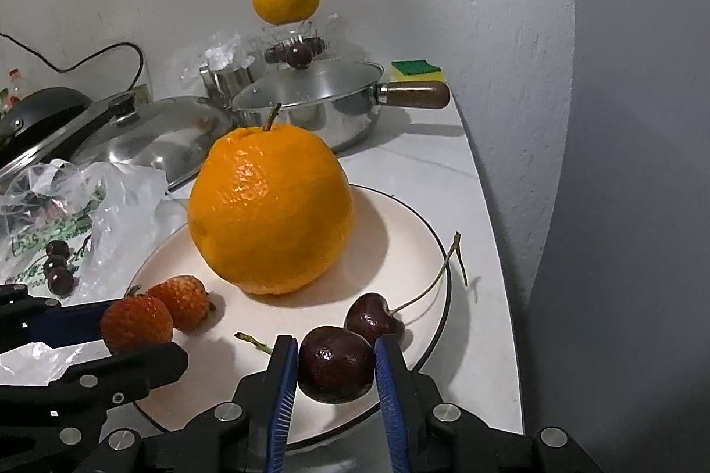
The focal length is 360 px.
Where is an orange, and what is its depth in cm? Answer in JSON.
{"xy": [270, 204], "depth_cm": 15.6}
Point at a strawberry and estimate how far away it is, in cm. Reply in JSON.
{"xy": [138, 320], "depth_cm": 13.2}
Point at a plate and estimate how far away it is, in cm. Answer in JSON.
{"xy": [393, 254], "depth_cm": 21.2}
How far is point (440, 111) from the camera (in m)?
0.410
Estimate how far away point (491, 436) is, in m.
0.065
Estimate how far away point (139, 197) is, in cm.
25.0
